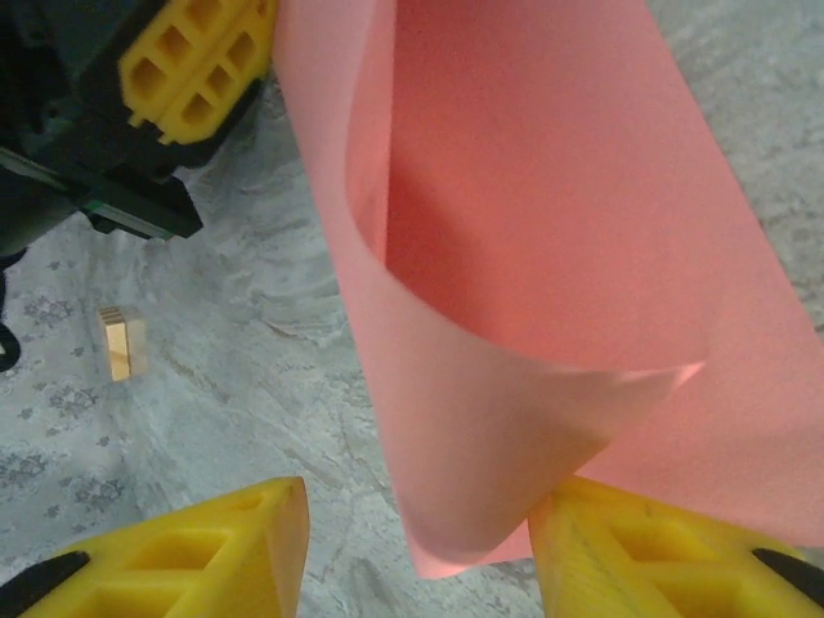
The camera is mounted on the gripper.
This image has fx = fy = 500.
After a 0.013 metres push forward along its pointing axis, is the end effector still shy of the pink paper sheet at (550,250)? yes
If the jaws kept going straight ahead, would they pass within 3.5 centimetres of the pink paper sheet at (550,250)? no
